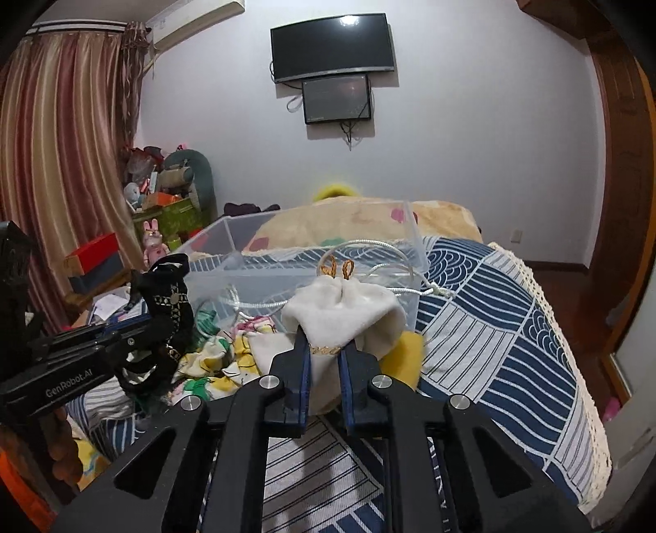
The range from the camera to the point at column 358, row 252 is 13.4 inches.
Relative to the camera, the point at column 410, row 99 sits at a depth of 46.8 inches.
The straight-line distance between the white drawstring pouch located at column 345, row 312 and the bed located at column 492, row 312 is 6.2 inches.
The white drawstring pouch located at column 345, row 312 lies at roughly 4.5 inches from the camera.
The photo places the bed located at column 492, row 312 at a depth of 7.3 inches.
The estimated distance from the point at column 410, row 99 to the point at column 207, row 408 is 65.2 inches.
In terms of distance to the camera, between the point at column 490, row 328 and the point at column 346, row 178 the larger belongs to the point at column 346, row 178.
